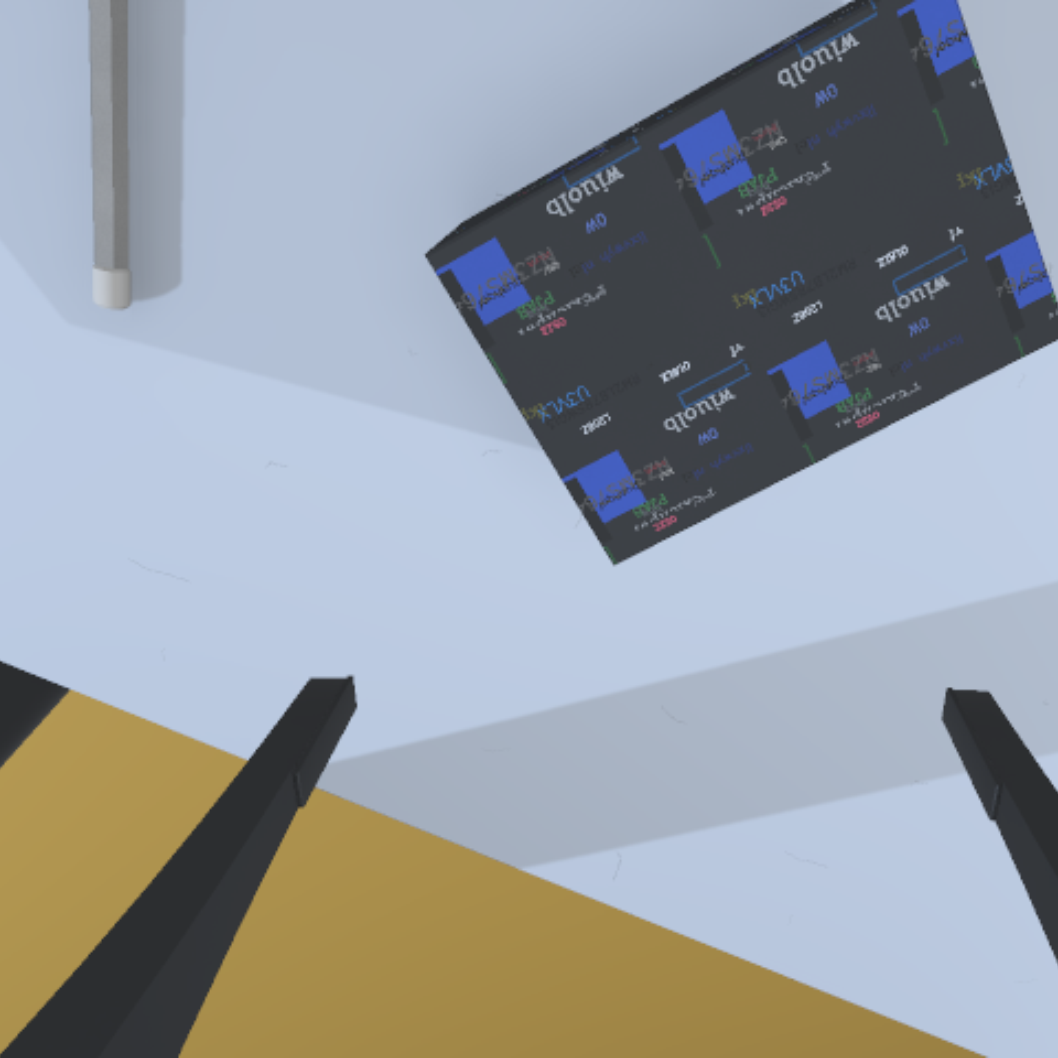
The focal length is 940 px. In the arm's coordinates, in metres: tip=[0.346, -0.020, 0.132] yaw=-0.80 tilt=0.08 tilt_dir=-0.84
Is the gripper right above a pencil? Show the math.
Pencil: pixel (109, 150)
Where the gripper would land: (626, 514)
Error right in the image ≈ -0.140 m
Error up in the image ≈ 0.081 m
Image right, in the arm's axes = (cos(yaw), sin(yaw)) = (cos(-0.80), sin(-0.80)) = (0.697, -0.717)
Image up, in the arm's axes = (-sin(yaw), cos(yaw)) = (0.717, 0.697)
Move = error right · image right + error up · image up = -0.140 · (0.697, -0.717) + 0.081 · (0.717, 0.697) = (-0.040, 0.157) m
Target = tip + move = (0.346, -0.020) + (-0.040, 0.157) = (0.306, 0.137) m
Distance to move = √((-0.040)² + 0.157²) = 0.162 m
Lined up (within 0.02 m)? 0.162 ≥ 0.02, so no
